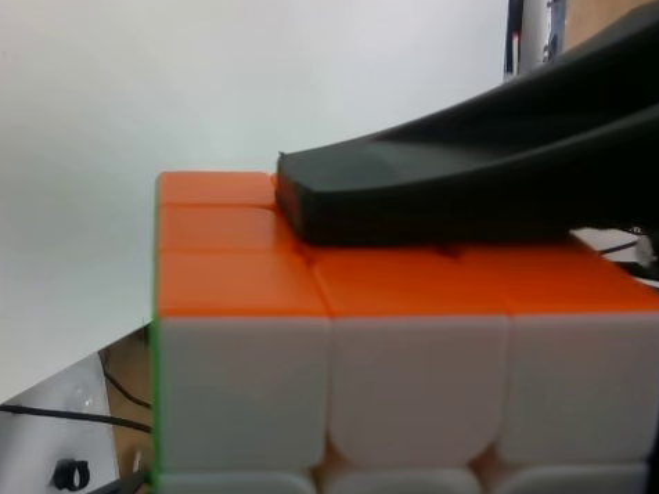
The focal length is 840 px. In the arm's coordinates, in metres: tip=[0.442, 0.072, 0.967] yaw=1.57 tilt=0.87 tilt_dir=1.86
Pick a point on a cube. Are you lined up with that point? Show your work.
Cube: at (402, 433)
Where the gripper would land, going straight down: (251, 437)
Offset right in the image ≈ -0.013 m, after correcting for the viewing angle (in raw pixels, the point is right of the landing spot)
Offset up in the image ≈ 0.013 m
Image right, in the arm's axes = (cos(yaw), sin(yaw)) = (cos(1.57), sin(1.57)) = (0.001, 1.000)
Image up, in the arm's axes = (-sin(yaw), cos(yaw)) = (-1.000, 0.001)
Move = offset right × image right + offset up × image up = -0.013 × (0.001, 1.000) + 0.013 × (-1.000, 0.001) = (-0.013, -0.013) m
Goal = tip + move = (0.442, 0.072) + (-0.013, -0.013) = (0.429, 0.059) m
Distance to move = √((-0.013)² + (-0.013)²) = 0.018 m
Lined up (within 0.02 m)? 0.018 < 0.02, so yes
